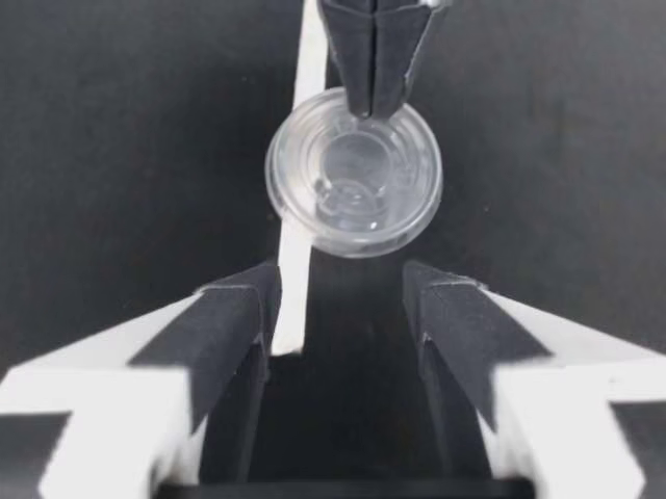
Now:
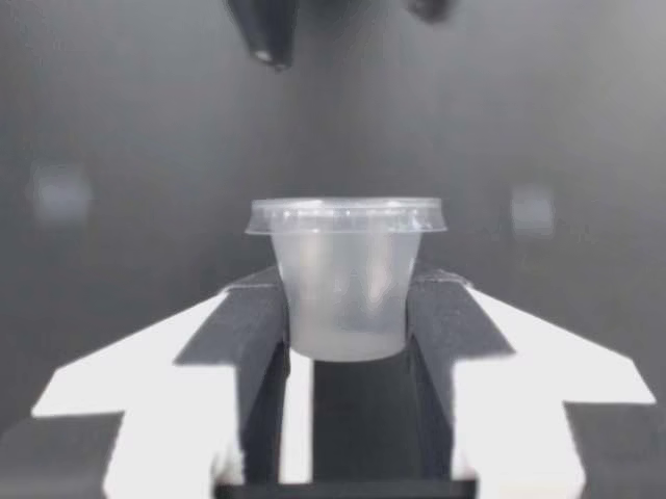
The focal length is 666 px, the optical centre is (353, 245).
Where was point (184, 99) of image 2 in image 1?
out of view
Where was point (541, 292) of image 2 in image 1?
[615, 45]
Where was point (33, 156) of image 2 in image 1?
out of view
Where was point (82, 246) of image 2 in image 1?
out of view
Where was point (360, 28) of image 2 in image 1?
out of view
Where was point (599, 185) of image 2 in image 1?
out of view
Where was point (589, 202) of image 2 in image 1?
out of view
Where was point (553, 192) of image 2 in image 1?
out of view
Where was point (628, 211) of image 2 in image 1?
out of view
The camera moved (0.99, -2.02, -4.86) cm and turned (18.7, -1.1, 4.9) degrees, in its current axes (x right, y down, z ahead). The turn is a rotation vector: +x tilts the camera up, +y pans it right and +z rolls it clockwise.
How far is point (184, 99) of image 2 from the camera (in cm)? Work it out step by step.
Same point in image 1: out of view, so can't triangulate
Depth by eye ≈ 33.0 cm
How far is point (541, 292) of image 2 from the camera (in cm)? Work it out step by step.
Same point in image 1: (615, 45)
Lens distortion: small
With the camera's turn undone = (615, 45) rotated by (-18.7, 1.1, -4.9) degrees = (609, 246)
Parallax in x = 609 - 541 = 68 px
Pixels from centre = 609 - 353 = 256 px
Depth = (focal length * move right - pixels from centre * move ahead) / parallax = (666 * 0.99 - 256 * (-4.86)) / 68 = (659.34 - (-1244.16)) / 68 = 1903.5 / 68 = 28.0 cm
